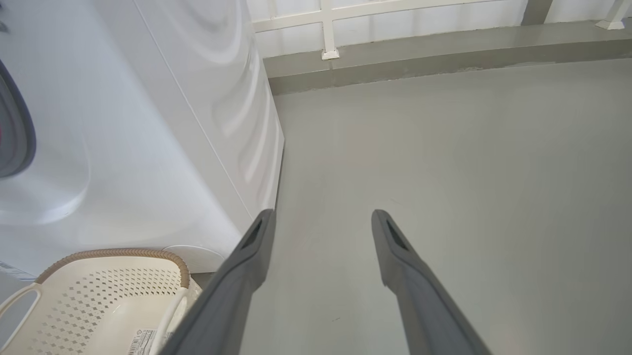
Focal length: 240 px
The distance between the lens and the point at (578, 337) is 12.3 in.
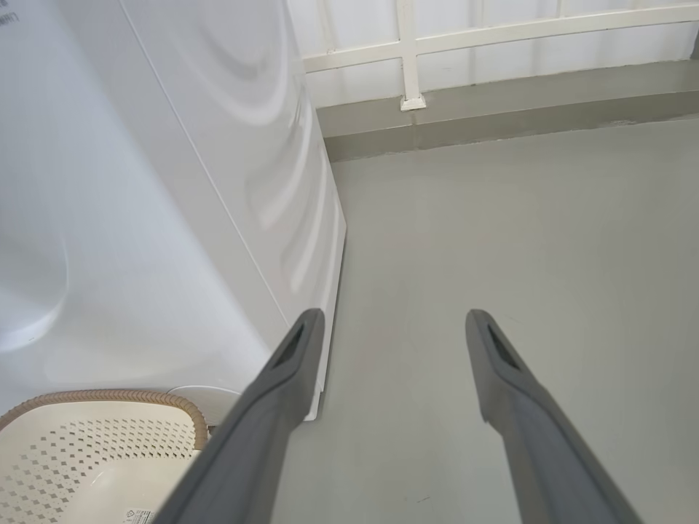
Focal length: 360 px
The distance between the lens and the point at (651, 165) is 26.2 in.
